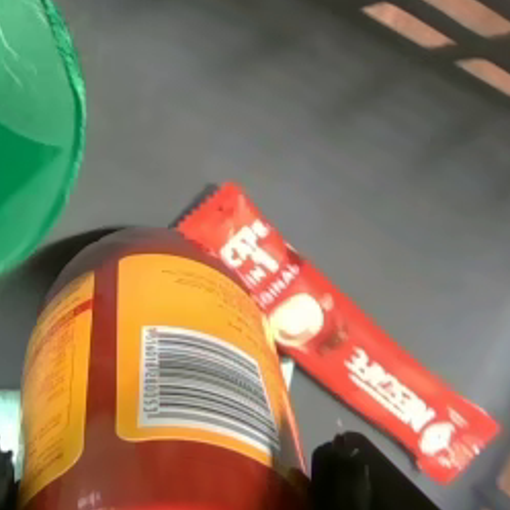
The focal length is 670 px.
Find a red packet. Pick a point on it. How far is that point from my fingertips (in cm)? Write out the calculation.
Where the fingertips would meet: pixel (163, 472), depth ≈ 9.5 cm
Red packet: pixel (347, 355), depth ≈ 22.3 cm
Ahead = object depth − fingertip depth = 22.3 − 9.5 = 12.8 cm
Right of the fingertips ≈ 6.0 cm
Down from the fingertips ≈ 0.6 cm
Straight-line distance = √(ahead² + right² + down²) = √(12.8² + 6.0² + 0.6²) = 14.1 cm
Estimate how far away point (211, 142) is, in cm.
20.5
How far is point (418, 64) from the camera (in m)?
0.21
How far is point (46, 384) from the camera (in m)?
0.10
